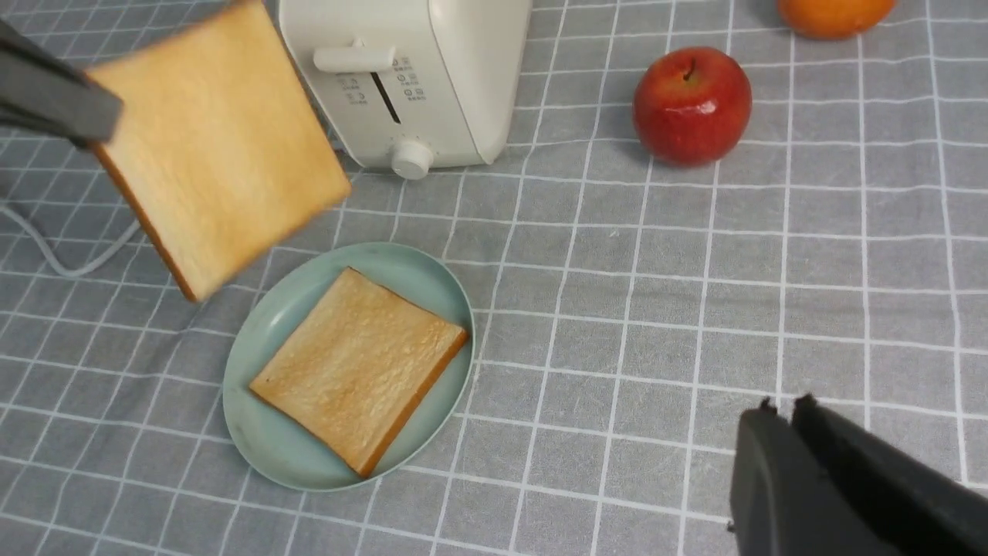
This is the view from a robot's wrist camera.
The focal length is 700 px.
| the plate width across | 0.189 metres. |
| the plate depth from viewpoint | 0.485 metres. |
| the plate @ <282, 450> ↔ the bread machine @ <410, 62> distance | 0.275 metres. |
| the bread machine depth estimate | 0.452 metres. |
